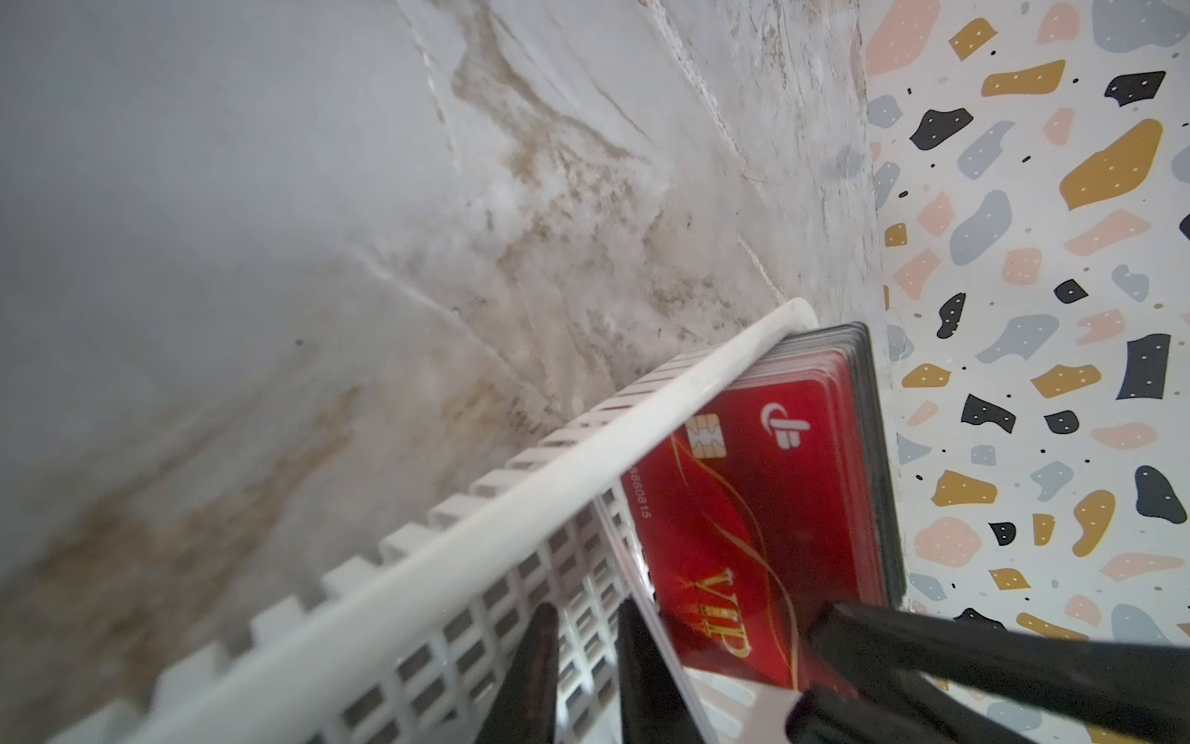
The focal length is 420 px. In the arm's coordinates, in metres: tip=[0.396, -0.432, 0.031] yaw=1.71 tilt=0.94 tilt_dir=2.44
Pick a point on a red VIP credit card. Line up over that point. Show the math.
Red VIP credit card: pixel (750, 500)
Going straight down, the gripper lands at: (563, 612)
Offset right in the picture ≈ 0.028 m
Offset up in the picture ≈ 0.025 m
Picture right, in the arm's axes = (cos(yaw), sin(yaw)) = (cos(1.71), sin(1.71)) = (-0.139, 0.990)
Picture up, in the arm's axes = (-sin(yaw), cos(yaw)) = (-0.990, -0.139)
Move = offset right * picture right + offset up * picture up = 0.028 * (-0.139, 0.990) + 0.025 * (-0.990, -0.139) = (-0.029, 0.024) m
Target = tip + move = (0.396, -0.432) + (-0.029, 0.024) = (0.367, -0.408) m
Length of the move = sqrt((-0.029)^2 + 0.024^2) = 0.038 m
Lined up to begin with (within 0.02 m)? 0.038 >= 0.02, so no
